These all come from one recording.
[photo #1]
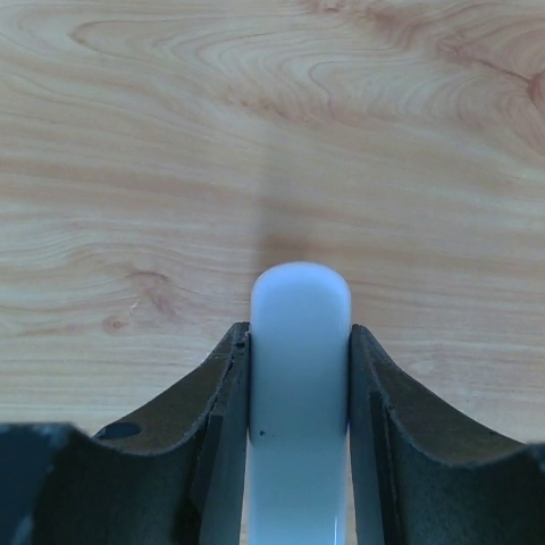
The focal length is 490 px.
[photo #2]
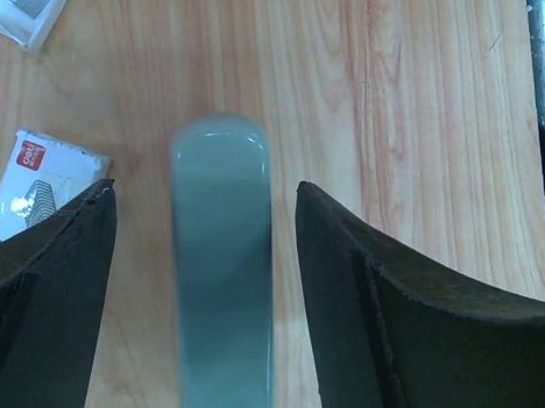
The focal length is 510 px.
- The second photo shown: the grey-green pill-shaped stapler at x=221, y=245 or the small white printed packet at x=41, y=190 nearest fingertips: The grey-green pill-shaped stapler
